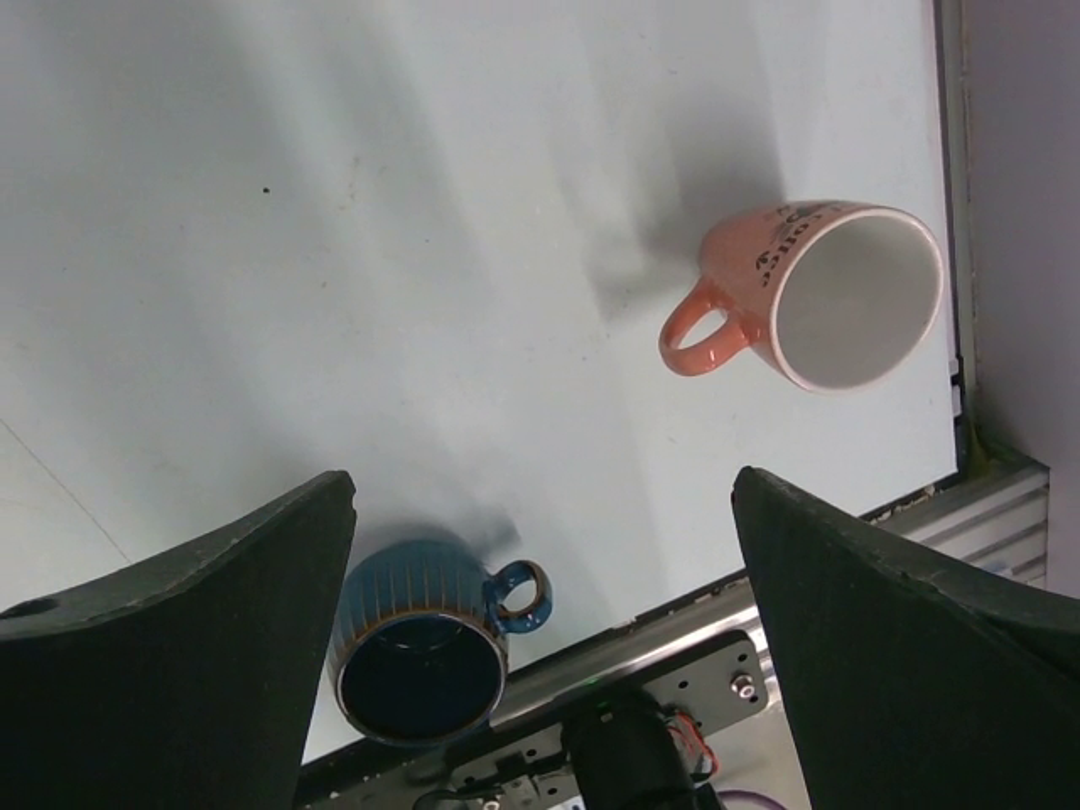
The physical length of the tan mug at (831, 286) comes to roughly 3.6 inches.
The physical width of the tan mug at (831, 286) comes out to 2.6 inches.
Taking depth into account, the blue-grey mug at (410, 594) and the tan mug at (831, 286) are 8.7 inches apart.
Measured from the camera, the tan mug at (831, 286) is 10.8 inches away.
